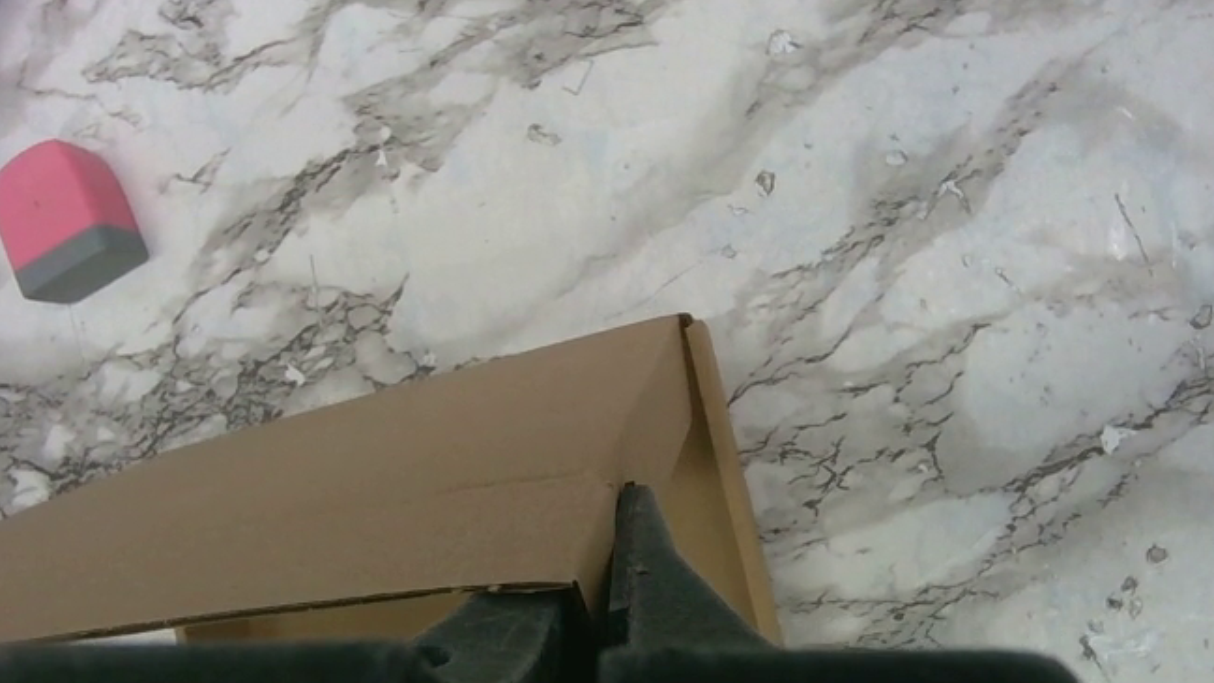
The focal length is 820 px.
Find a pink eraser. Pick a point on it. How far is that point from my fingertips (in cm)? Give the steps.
Where the fingertips would meet: pixel (616, 504), depth ≈ 14.9 cm
Pink eraser: pixel (64, 214), depth ≈ 29.6 cm
Forward = object depth - fingertip depth = 29.6 - 14.9 = 14.7 cm
Right of the fingertips ≈ -20.9 cm
Down from the fingertips ≈ -8.8 cm
Distance = sqrt(forward^2 + right^2 + down^2) = sqrt(14.7^2 + (-20.9)^2 + (-8.8)^2) = 27.0 cm
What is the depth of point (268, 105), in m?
0.303
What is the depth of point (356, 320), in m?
0.297
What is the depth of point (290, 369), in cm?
30.3
